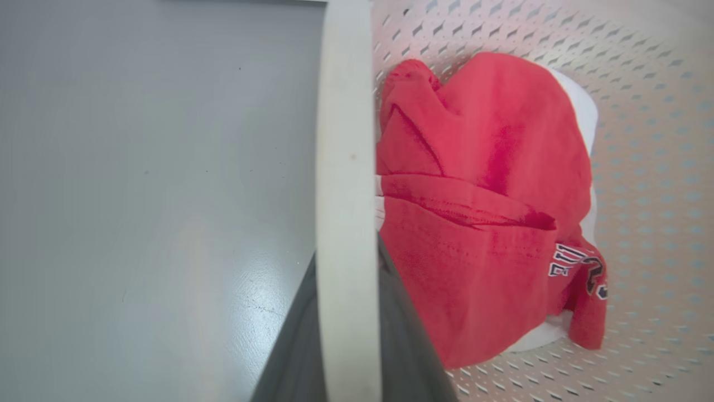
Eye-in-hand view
Given 400 mm, is point column 484, row 154 nearer the camera than that? Yep
